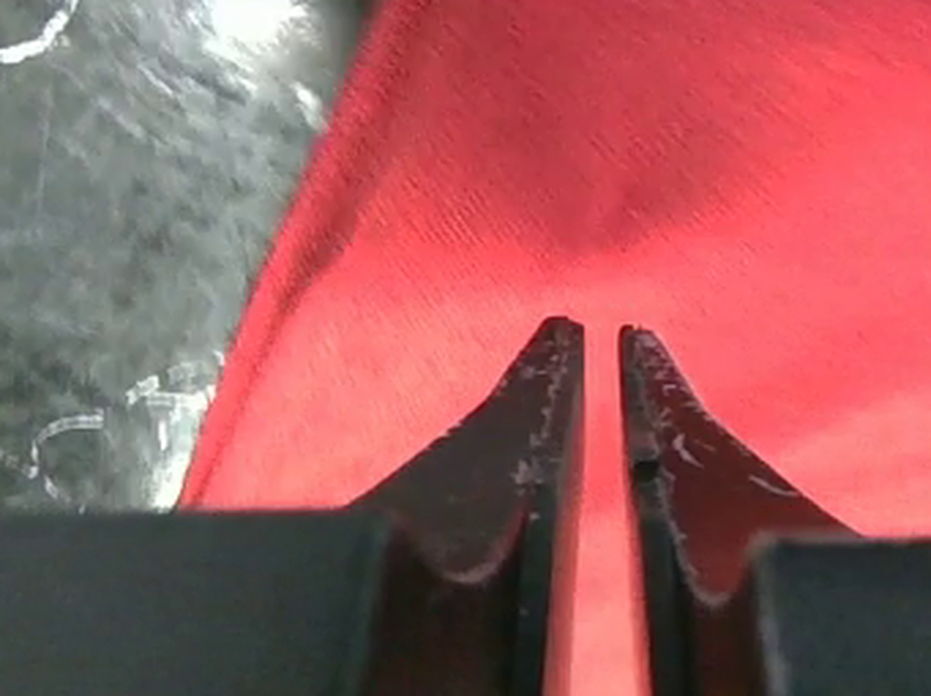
left or right to line up w/ the napkin at x=836, y=146?
Right
